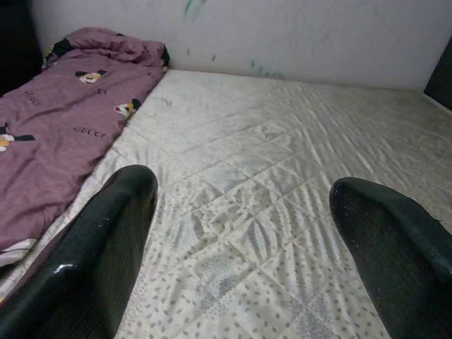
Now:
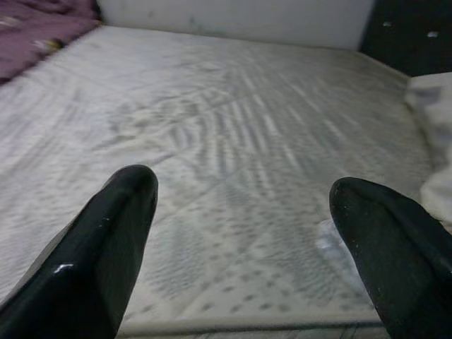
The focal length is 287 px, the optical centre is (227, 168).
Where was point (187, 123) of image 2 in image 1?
[263, 219]
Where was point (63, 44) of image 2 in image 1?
[140, 103]
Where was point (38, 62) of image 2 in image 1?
[122, 131]
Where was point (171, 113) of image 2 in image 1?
[247, 203]
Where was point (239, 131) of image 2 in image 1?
[313, 229]
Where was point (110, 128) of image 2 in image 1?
[195, 226]
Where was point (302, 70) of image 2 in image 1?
[366, 129]
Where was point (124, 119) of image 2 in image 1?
[206, 212]
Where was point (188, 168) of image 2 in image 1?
[271, 285]
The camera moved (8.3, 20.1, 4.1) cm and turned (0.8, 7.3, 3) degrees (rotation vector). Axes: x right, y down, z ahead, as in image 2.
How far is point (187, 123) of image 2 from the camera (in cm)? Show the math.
Same point in image 1: (263, 219)
Lens distortion: small
With the camera's turn undone = (263, 219) rotated by (-0.8, -7.3, -3) degrees = (229, 222)
Disparity in y = 222 - 123 = 99 px
Pixels from centre = 222 - 168 = 54 px
Depth = (focal length × move down - pixels from centre × move ahead) / disparity = (287 × 20.1 - 54 × 4.1) / 99 = (5768.7 - 221.4) / 99 = 5547.3 / 99 = 56.0 cm
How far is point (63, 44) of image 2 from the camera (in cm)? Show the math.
Same point in image 1: (140, 103)
Lens distortion: small
With the camera's turn undone = (140, 103) rotated by (-0.8, -7.3, -3) degrees = (95, 110)
Disparity in y = 110 - 44 = 66 px
Pixels from centre = 110 - 168 = -58 px
Depth = (focal length × move down - pixels from centre × move ahead) / disparity = (287 × 20.1 - (-58) × 4.1) / 66 = (5768.7 - (-237.8)) / 66 = 6006.5 / 66 = 91.0 cm
